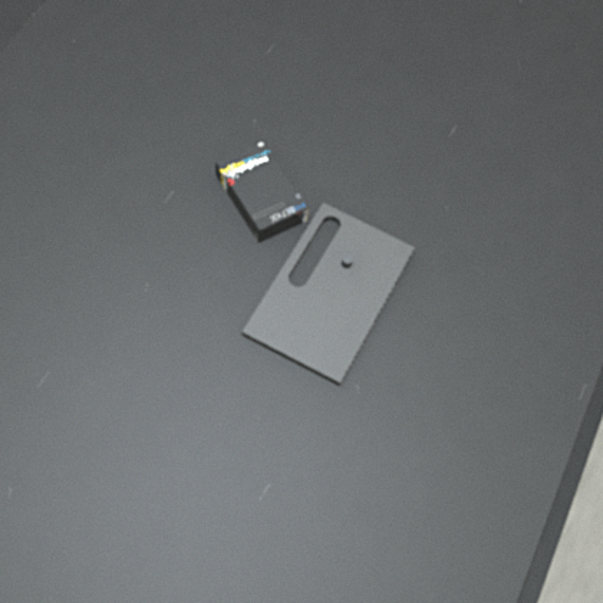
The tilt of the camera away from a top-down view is 27°.
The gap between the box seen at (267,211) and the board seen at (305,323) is 0.6 cm.
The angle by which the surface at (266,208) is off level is 0°.
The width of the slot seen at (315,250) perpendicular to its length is 2.0 cm.
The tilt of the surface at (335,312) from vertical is 90°.
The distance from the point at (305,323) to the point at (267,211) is 12.8 cm.
